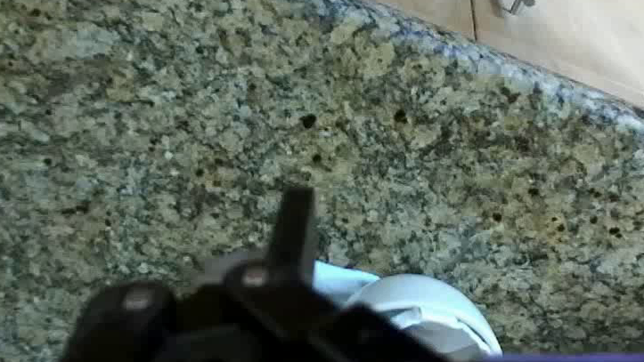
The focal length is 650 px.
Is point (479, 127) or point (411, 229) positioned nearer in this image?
point (479, 127)

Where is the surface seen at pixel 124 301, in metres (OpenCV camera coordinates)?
(-0.031, 0.019, 0.108)

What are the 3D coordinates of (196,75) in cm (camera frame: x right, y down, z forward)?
(-8.1, -7.0, 43.0)

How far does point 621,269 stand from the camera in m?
0.462

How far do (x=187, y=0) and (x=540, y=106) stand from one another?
0.757 ft

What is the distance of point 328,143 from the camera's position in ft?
1.452

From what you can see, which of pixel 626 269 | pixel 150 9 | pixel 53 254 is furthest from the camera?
pixel 53 254

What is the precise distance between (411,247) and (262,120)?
0.472 ft

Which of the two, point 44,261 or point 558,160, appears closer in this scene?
point 558,160

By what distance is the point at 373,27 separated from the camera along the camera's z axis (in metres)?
0.395

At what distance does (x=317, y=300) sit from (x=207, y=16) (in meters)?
0.330

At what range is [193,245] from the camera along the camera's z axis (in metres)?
0.508

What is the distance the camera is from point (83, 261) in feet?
1.752

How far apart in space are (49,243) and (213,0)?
0.820 ft

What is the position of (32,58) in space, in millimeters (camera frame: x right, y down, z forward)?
(-191, -82, 442)

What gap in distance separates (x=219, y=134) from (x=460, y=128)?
6.40 inches

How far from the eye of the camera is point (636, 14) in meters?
0.822

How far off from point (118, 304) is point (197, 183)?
0.372 metres

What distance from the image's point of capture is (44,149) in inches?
18.94

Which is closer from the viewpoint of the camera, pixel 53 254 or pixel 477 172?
pixel 477 172

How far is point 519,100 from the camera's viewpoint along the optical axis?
15.95 inches

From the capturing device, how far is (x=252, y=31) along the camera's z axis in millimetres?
408

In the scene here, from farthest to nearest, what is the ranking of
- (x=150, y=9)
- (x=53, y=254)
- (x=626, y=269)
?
(x=53, y=254) > (x=626, y=269) > (x=150, y=9)
